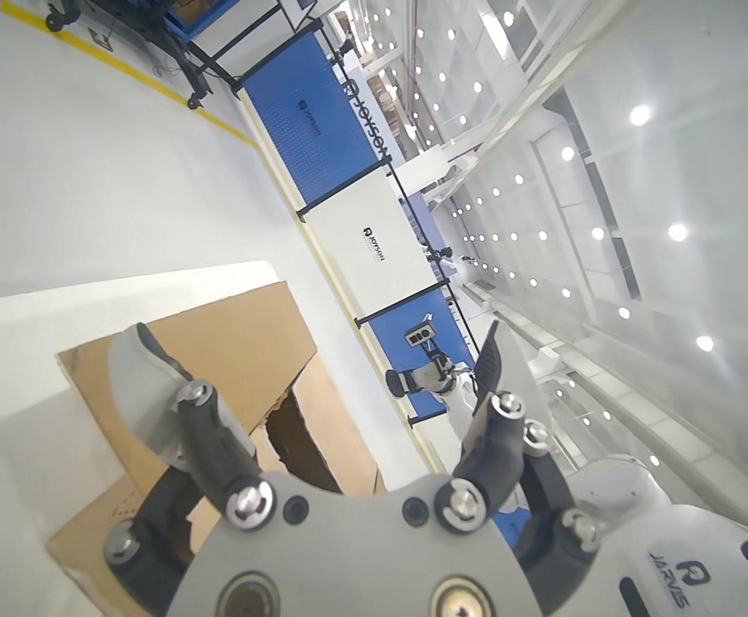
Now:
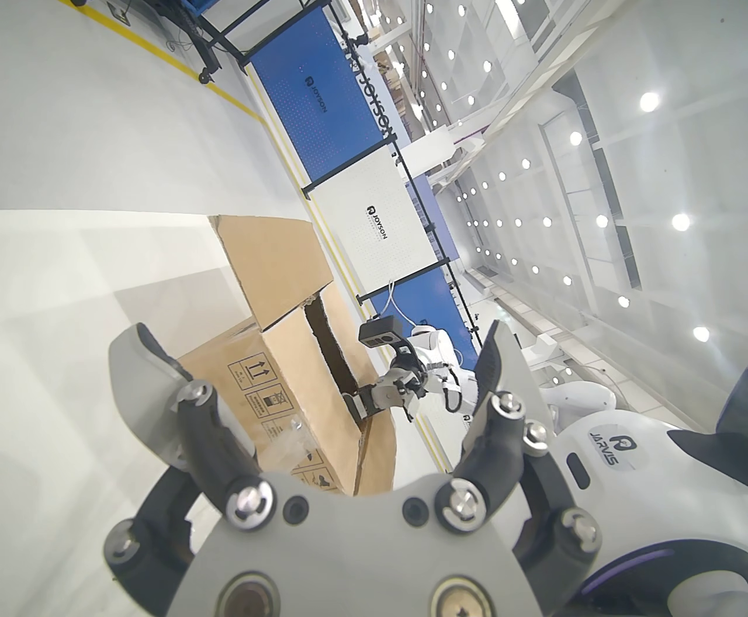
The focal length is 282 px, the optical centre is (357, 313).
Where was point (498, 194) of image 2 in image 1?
[493, 209]
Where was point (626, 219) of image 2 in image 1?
[621, 231]
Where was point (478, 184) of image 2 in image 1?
[472, 200]
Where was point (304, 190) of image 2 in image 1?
[299, 213]
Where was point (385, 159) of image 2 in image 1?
[381, 180]
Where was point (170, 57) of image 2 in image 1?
[157, 83]
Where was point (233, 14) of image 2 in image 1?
[223, 39]
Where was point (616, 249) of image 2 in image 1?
[613, 260]
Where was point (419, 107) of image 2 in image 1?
[413, 128]
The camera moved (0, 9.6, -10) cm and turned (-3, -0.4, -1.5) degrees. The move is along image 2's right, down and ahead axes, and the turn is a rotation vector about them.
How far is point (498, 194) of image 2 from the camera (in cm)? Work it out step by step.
Match in image 1: (493, 209)
Lens distortion: small
Corrected for the turn = (493, 209) rotated by (3, 0.4, 1.5) degrees = (501, 195)
Parallax in x = 501 - 498 = 3 px, too small to triangulate
Depth ≈ 676.9 cm
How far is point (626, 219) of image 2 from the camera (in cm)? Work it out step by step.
Match in image 1: (621, 231)
Lens distortion: too large to triangulate
Depth ≈ 406.7 cm
